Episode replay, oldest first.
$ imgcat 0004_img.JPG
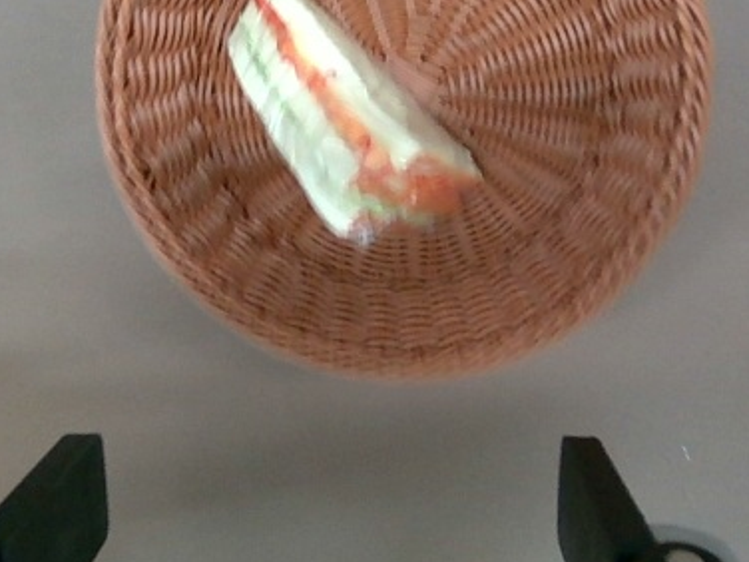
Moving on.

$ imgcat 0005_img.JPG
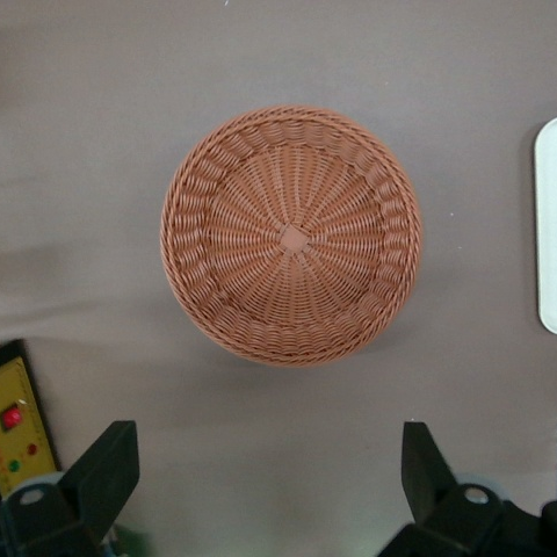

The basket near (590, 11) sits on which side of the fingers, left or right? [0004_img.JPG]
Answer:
right
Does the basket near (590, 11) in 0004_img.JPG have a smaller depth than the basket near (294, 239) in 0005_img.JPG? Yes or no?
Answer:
yes
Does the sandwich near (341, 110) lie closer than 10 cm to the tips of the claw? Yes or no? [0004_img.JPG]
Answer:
no
